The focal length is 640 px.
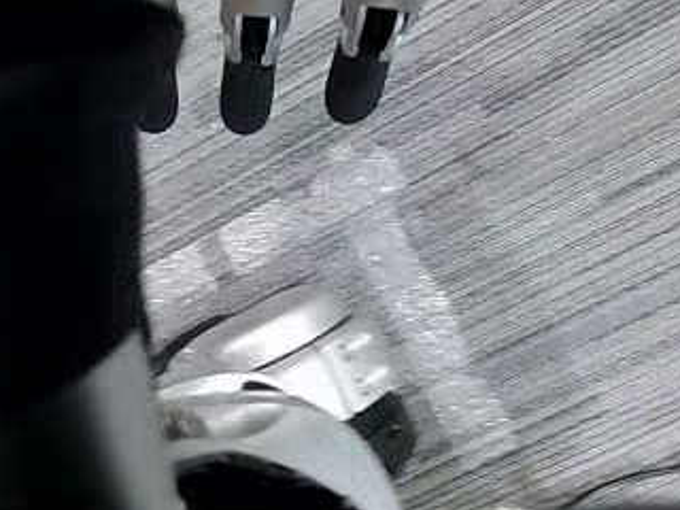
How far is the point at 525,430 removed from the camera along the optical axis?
2.205 feet

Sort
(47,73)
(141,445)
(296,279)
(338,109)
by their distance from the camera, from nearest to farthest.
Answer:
(47,73)
(141,445)
(338,109)
(296,279)

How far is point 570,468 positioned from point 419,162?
0.33m

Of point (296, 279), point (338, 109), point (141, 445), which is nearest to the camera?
point (141, 445)

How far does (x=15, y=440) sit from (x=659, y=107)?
72.0 cm

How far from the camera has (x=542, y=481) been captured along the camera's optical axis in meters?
0.67

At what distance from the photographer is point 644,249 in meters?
0.68

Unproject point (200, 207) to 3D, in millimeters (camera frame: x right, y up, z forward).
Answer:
(-146, 51, 668)

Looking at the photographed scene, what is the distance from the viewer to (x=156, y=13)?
2.30 inches

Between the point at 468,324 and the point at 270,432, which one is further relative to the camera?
the point at 468,324

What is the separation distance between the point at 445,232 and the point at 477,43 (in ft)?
0.62

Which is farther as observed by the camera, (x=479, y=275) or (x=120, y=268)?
(x=479, y=275)

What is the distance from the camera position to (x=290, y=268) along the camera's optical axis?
0.67m

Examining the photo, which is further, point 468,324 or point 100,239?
point 468,324

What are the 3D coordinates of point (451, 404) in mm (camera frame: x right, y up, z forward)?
(106, -149, 670)

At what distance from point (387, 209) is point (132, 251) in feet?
2.02

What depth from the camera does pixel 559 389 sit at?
0.67 m

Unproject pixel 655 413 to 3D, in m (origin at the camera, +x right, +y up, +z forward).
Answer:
(0.288, -0.150, 0.676)

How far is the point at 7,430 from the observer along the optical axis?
0.06 metres

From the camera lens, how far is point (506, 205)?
26.71 inches

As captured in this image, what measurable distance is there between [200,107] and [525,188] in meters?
0.33

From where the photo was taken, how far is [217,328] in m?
0.65

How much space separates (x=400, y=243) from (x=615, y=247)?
0.20 m
